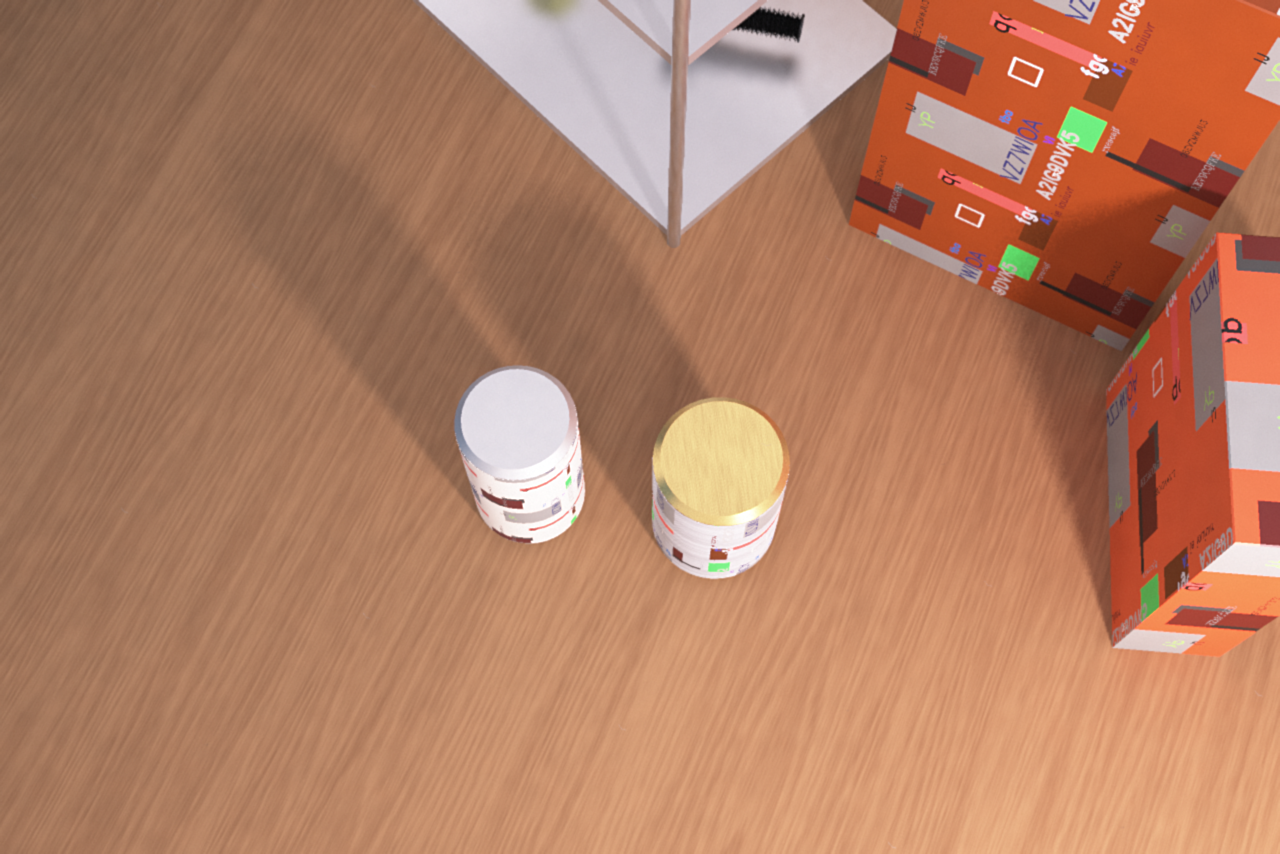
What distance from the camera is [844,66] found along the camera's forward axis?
1059 mm

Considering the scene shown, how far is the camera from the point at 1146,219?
860 millimetres

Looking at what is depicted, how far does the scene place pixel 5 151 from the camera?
3.432 ft

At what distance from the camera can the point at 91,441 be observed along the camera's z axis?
97.0 cm

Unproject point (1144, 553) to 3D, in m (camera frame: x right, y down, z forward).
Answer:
(0.279, 0.070, 0.871)

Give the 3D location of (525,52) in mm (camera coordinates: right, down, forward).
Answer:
(-77, -253, 1064)

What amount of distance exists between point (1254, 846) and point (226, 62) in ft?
2.661

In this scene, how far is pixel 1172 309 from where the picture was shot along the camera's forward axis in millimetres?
854

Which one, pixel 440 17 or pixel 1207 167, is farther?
pixel 440 17

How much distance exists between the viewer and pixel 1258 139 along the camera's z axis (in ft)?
2.498

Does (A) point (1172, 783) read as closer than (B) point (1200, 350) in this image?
No

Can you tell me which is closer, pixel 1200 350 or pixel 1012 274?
pixel 1200 350

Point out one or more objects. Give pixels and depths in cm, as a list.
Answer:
- box (1200,459): 78.8 cm

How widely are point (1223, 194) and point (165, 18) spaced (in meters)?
0.703

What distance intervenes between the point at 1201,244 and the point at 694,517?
0.413 meters

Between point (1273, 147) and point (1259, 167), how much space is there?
0.019 meters

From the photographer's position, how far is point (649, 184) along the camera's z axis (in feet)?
3.367

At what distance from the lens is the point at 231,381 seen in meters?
0.985
